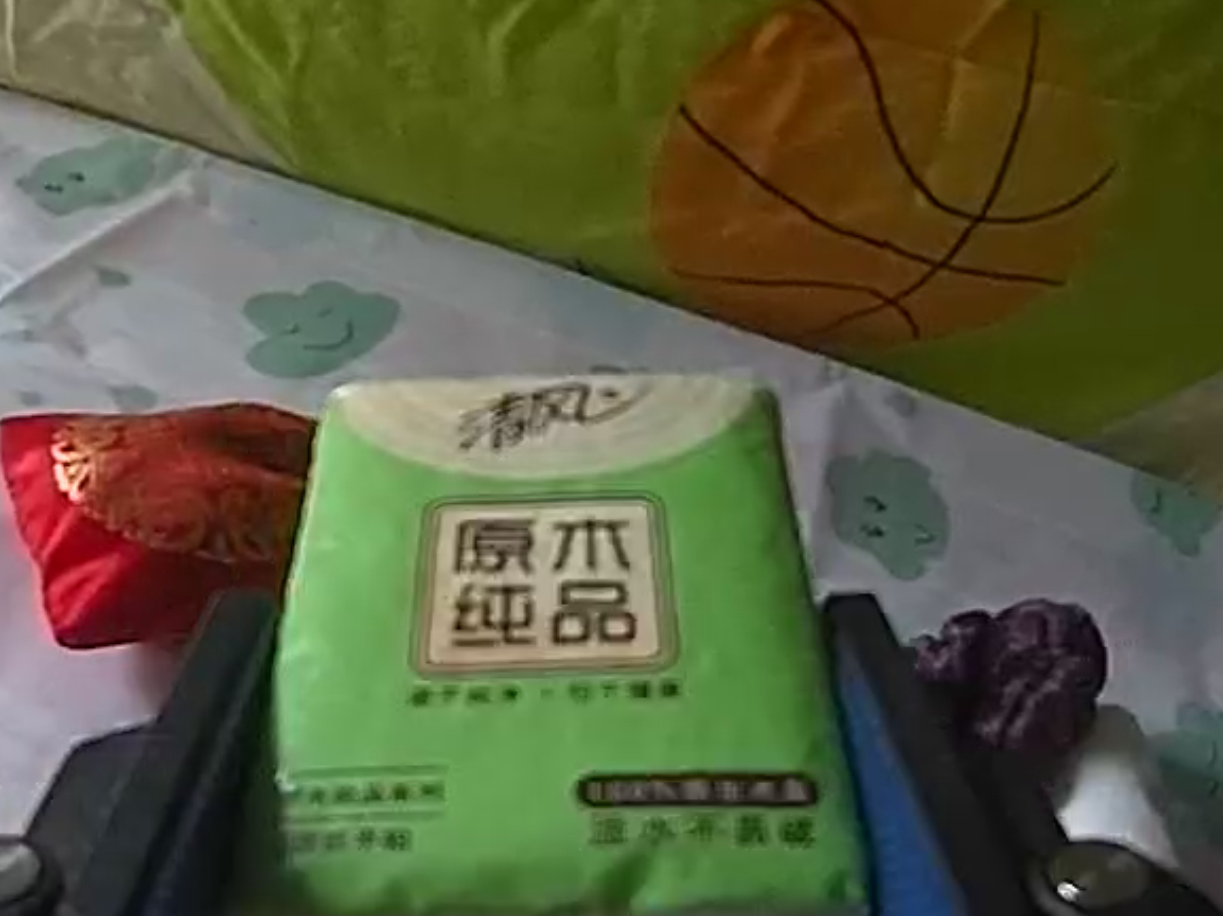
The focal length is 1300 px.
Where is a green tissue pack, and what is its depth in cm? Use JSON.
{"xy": [560, 787], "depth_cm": 9.7}
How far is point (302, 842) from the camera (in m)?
0.094
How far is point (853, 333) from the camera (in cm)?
45.3
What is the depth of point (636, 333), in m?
0.447
